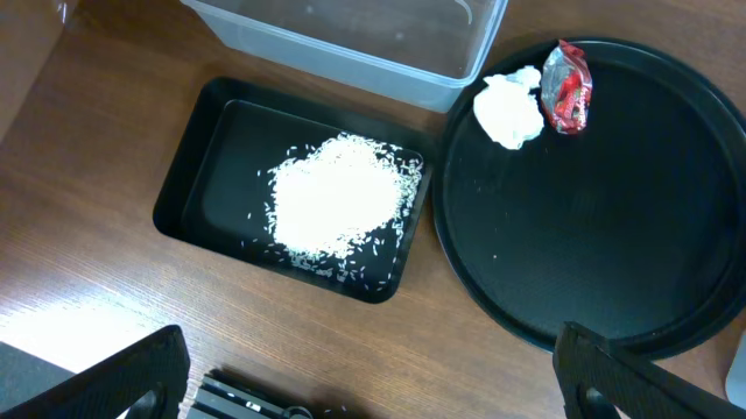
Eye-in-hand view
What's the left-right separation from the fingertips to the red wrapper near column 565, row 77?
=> Right 8.1 in
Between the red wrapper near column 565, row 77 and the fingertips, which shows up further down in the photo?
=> The fingertips
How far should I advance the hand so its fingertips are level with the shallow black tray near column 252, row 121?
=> 14.9 in
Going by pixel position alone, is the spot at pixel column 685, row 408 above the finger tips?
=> No
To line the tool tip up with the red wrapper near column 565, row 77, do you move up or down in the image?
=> Up
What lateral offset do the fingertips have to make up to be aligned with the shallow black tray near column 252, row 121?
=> Left 5.7 in
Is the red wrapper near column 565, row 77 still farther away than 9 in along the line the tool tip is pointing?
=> Yes
